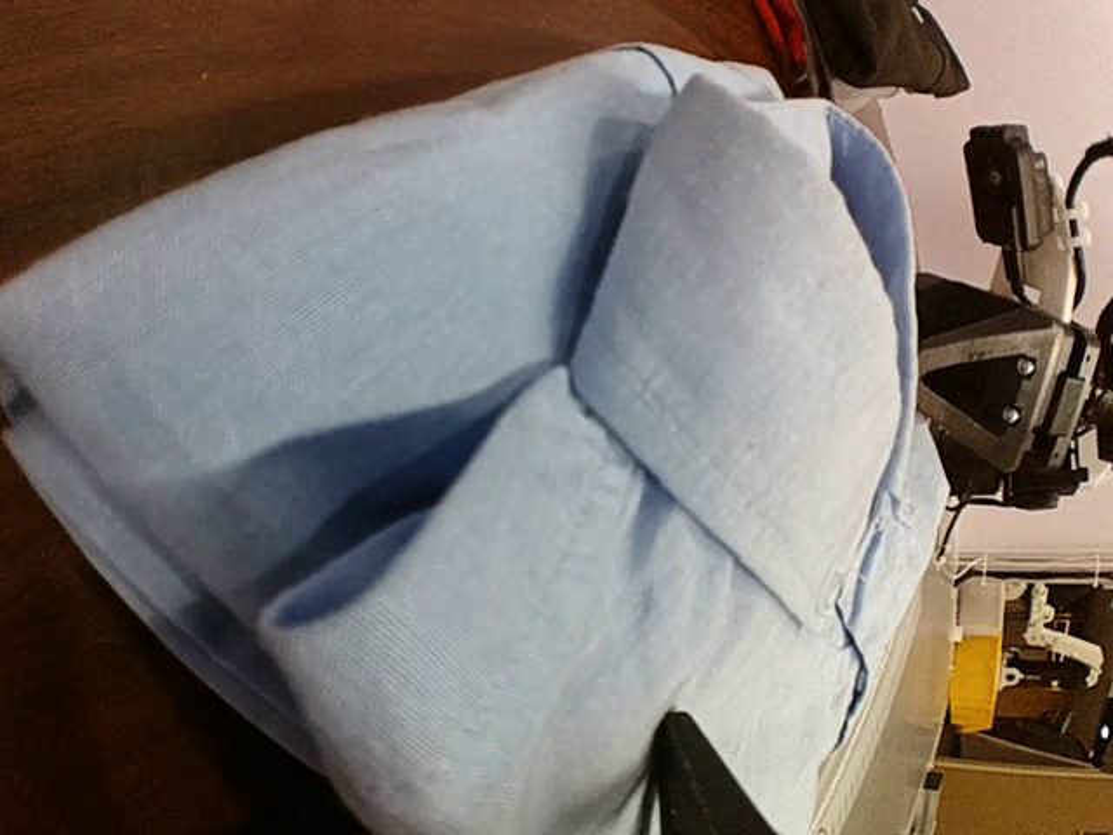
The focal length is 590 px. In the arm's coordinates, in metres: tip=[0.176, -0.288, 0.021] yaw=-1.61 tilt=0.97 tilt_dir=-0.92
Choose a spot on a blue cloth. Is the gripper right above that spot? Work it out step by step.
Blue cloth: pixel (524, 437)
Going straight down, the gripper lands at: (577, 738)
Offset right in the image ≈ -0.020 m
Offset up in the image ≈ 0.050 m
Image right, in the arm's axes = (cos(yaw), sin(yaw)) = (cos(-1.61), sin(-1.61)) = (-0.039, -0.999)
Image up, in the arm's axes = (-sin(yaw), cos(yaw)) = (0.999, -0.039)
Move = offset right * image right + offset up * image up = -0.020 * (-0.039, -0.999) + 0.050 * (0.999, -0.039) = (0.051, 0.018) m
New position = tip + move = (0.176, -0.288) + (0.051, 0.018) = (0.227, -0.270) m
Length of the move = sqrt(0.051^2 + 0.018^2) = 0.054 m
Lined up (within 0.02 m)? 0.054 >= 0.02, so no
